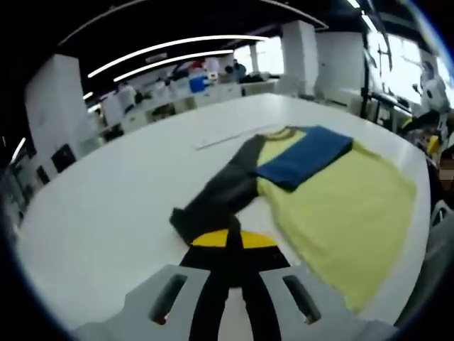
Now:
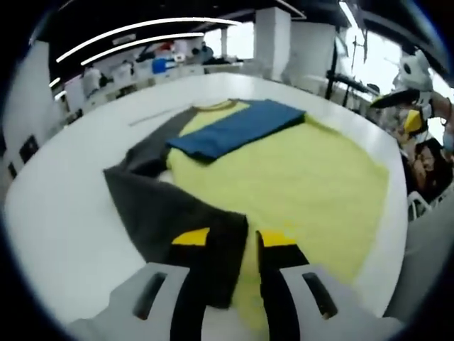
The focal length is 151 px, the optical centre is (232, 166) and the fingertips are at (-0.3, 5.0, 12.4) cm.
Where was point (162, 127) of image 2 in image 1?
[237, 156]
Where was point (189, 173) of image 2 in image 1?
[283, 201]
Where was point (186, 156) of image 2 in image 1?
[274, 185]
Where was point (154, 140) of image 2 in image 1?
[237, 169]
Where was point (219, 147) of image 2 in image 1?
[299, 176]
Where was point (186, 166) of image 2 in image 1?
[279, 194]
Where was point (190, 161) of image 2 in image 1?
[279, 189]
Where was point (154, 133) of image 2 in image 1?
[233, 163]
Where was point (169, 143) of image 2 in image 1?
[255, 173]
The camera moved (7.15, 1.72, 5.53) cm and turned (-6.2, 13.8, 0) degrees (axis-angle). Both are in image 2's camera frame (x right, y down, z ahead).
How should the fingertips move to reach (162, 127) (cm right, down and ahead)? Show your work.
Same point in image 1: (237, 156)
Lens distortion: too large to triangulate
Depth ≈ 26.9 cm
Right of the camera ≈ -14.0 cm
Down from the camera ≈ -7.7 cm
From the fingertips = (right, down, depth) − fingertips = (-14.0, -7.7, 26.9) − (-0.3, 5.0, 12.4) = (-13.7, -12.7, 14.5) cm
Is that point where the fingertips would close? no
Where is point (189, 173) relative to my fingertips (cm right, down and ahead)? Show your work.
Same point in image 1: (283, 201)
Lens distortion: too large to triangulate
Depth ≈ 17.4 cm
Right of the camera = (x − centre x) × depth / focal length = (189 − 232) × 17.4 / 151 = -5.0 cm
Down from the camera = (y − centre y) × depth / focal length = (173 − 166) × 17.4 / 151 = 0.8 cm
From the fingertips = (right, down, depth) − fingertips = (-5.0, 0.8, 17.4) − (-0.3, 5.0, 12.4) = (-4.7, -4.2, 5.0) cm
Is that point where the fingertips would close? no
